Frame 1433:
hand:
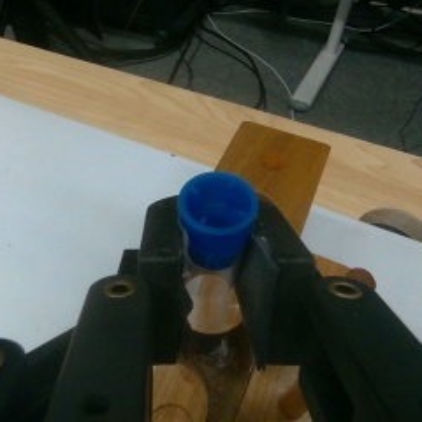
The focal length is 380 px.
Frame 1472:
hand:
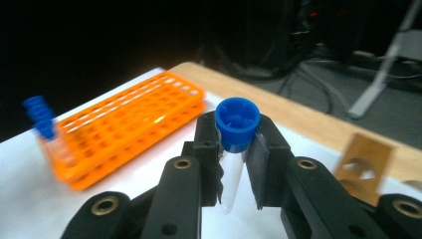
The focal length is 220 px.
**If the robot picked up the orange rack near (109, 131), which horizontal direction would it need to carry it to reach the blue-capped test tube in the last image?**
Right.

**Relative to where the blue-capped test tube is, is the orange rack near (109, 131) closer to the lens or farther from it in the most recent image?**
Farther.

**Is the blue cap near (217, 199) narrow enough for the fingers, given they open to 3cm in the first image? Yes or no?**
Yes.

